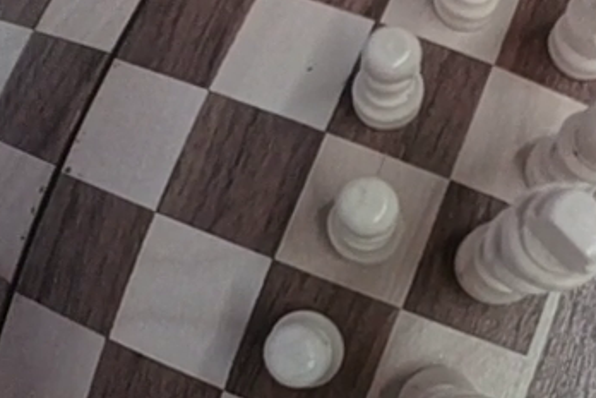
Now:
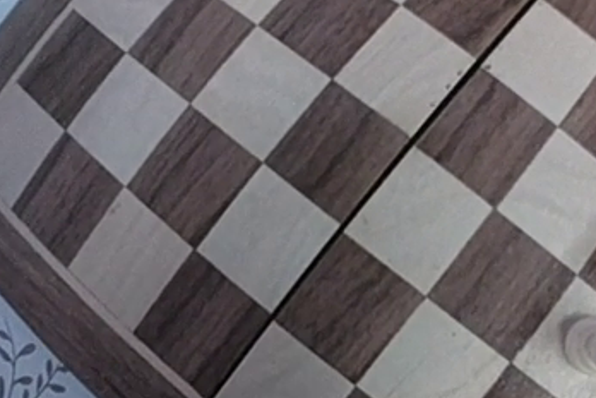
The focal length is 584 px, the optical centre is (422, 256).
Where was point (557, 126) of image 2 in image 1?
[154, 211]
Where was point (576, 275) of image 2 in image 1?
[222, 390]
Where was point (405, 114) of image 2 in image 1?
[2, 258]
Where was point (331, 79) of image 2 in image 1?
out of view
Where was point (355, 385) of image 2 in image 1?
out of view
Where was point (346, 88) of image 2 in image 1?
out of view
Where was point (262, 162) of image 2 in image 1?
out of view
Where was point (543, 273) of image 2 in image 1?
out of view
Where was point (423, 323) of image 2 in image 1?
out of view
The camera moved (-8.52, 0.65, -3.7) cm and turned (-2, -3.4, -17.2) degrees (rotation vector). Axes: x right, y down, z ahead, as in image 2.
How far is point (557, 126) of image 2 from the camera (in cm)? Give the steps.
Same point in image 1: (154, 211)
Lens distortion: too large to triangulate
Depth ≈ 16.1 cm
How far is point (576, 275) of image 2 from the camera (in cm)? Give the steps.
Same point in image 1: (222, 390)
Lens distortion: too large to triangulate
Depth ≈ 15.9 cm
